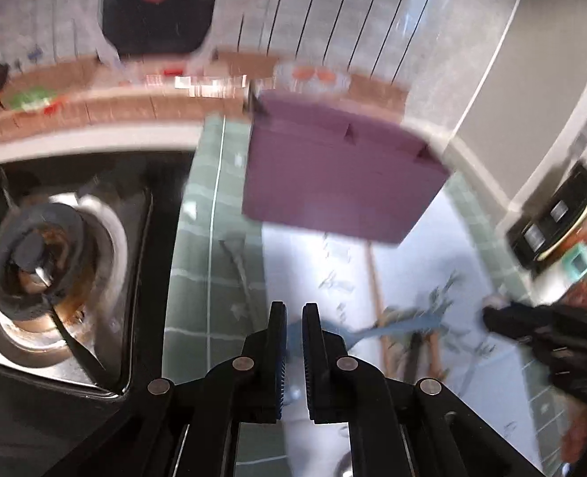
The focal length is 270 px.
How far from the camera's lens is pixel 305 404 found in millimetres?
172

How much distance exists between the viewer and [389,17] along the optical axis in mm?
275

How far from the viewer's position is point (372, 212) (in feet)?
0.84

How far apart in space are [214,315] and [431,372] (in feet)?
0.65

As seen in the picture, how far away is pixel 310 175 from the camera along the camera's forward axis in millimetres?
223

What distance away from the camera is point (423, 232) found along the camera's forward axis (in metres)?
0.33

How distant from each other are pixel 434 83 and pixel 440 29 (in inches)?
4.02

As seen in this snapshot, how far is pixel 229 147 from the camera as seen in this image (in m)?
0.33

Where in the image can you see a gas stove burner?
[41,266]

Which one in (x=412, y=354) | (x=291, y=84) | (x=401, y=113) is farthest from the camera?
(x=401, y=113)

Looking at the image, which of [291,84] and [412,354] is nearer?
[412,354]

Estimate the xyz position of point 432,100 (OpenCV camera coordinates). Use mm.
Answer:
(250, -246, 398)

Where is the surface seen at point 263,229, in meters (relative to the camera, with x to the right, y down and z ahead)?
(-0.030, -0.009, 0.268)

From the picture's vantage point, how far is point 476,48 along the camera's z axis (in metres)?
0.30

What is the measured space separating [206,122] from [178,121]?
4.7 cm

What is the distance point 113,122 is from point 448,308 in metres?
0.51

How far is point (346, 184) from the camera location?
0.754ft

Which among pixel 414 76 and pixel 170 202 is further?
pixel 414 76

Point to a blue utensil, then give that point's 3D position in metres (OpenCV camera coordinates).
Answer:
(401, 326), at (0.102, 0.083, 0.235)
